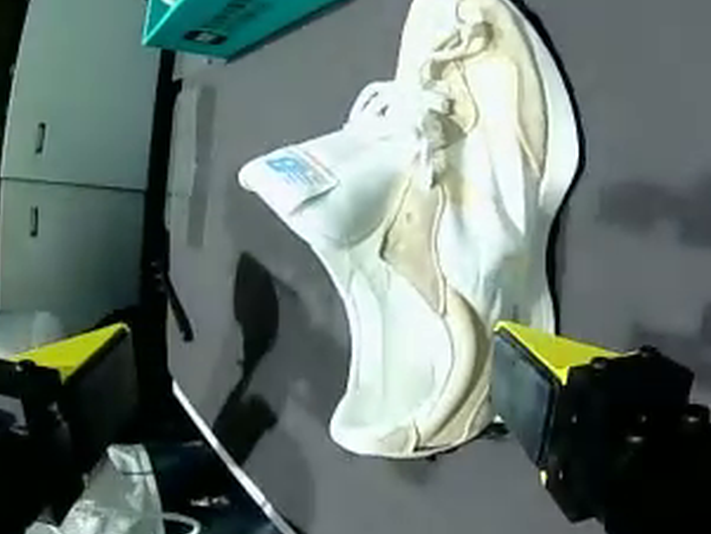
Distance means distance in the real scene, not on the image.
| line length the spot at (367,414) to the spot at (695,17) | 27 cm |
| the spot at (383,516) to the spot at (414,528) straight line | 4 cm |
| the spot at (414,528) depth | 39 cm |
